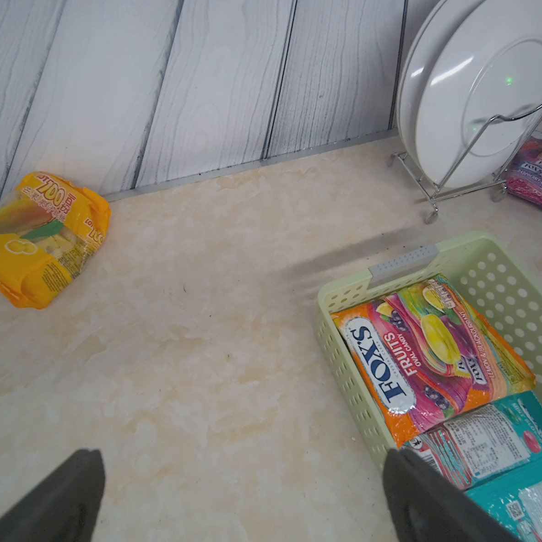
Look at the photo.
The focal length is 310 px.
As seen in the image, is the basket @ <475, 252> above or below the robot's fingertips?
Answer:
above
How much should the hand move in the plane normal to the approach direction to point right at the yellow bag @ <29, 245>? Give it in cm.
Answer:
26.0 to the left and 4.7 down
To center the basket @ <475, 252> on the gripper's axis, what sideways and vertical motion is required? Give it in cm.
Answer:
26.9 to the right and 3.7 down
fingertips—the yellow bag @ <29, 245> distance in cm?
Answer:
40.4
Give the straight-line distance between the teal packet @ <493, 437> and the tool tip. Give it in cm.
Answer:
32.0
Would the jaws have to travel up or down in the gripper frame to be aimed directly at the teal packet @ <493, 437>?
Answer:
down
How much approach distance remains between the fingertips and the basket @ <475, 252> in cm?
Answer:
25.8
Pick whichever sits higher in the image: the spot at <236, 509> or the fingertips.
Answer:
the fingertips
